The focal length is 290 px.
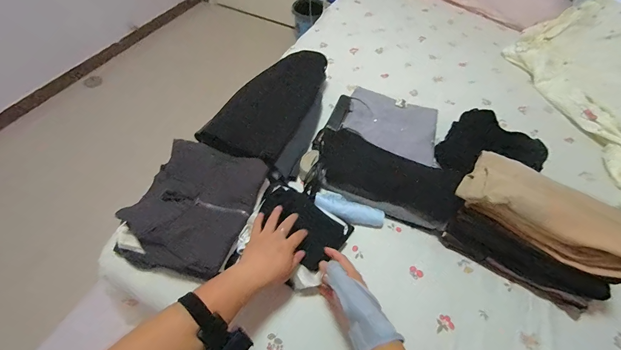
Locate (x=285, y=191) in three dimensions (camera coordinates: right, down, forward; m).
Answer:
(-0.056, 0.036, 0.651)

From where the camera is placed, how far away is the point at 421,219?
66.0 cm

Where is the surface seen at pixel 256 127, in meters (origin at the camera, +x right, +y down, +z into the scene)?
(-0.126, -0.111, 0.683)

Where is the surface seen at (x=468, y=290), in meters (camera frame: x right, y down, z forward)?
(0.326, 0.238, 0.606)

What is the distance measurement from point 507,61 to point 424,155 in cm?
63.5

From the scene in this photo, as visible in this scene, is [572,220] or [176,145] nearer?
[572,220]

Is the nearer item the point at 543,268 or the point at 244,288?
the point at 244,288

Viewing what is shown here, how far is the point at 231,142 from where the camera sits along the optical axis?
651 mm

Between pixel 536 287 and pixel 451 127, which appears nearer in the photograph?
pixel 536 287

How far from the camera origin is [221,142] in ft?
2.118

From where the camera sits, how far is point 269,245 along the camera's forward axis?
1.631 ft

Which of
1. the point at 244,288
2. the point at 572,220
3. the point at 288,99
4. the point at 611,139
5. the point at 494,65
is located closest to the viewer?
the point at 244,288

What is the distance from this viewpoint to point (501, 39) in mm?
1169

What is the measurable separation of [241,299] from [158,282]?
23.6 centimetres

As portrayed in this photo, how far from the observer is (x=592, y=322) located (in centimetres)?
59.9

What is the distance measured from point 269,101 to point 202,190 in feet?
0.924

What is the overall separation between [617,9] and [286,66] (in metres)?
1.258

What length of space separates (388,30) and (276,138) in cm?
74.7

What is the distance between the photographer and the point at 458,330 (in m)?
0.563

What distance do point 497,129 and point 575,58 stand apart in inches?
25.23

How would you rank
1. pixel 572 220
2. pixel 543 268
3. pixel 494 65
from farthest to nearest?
1. pixel 494 65
2. pixel 543 268
3. pixel 572 220

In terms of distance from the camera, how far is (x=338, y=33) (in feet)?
3.629

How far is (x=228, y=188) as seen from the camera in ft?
2.026
